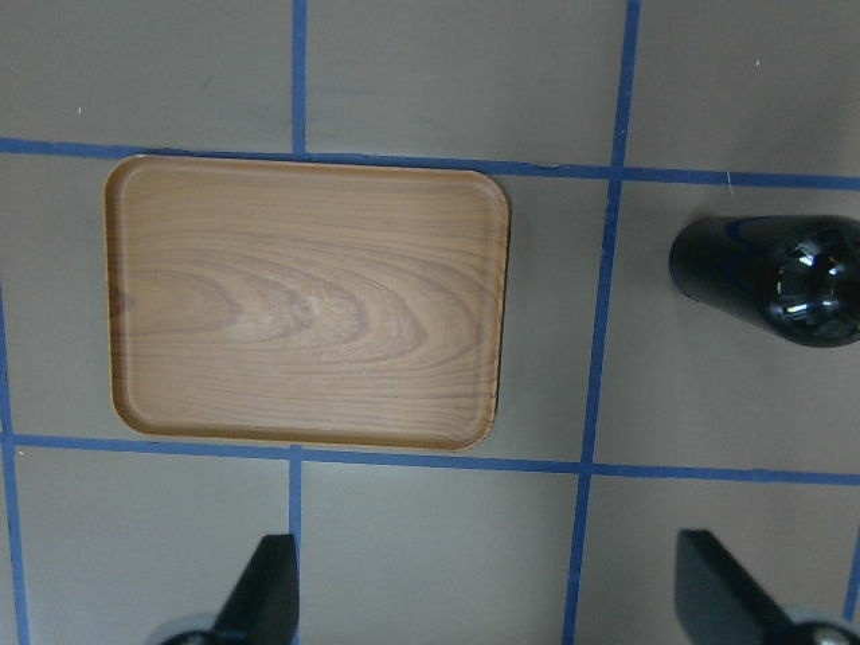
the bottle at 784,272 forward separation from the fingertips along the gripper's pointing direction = 18 cm.
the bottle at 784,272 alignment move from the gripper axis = Right: 18 cm, up: 7 cm.
